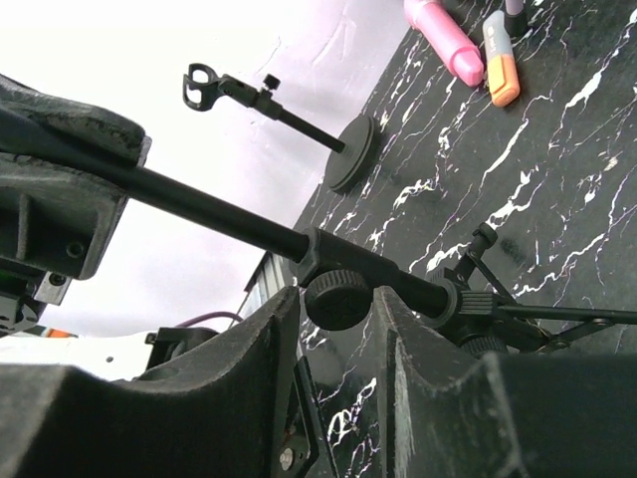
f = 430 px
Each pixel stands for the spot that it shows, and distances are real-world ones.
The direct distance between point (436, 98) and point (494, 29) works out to 91 mm.
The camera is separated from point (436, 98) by 454 mm.
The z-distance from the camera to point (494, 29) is 380 mm.
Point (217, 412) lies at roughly 63 mm from the camera.
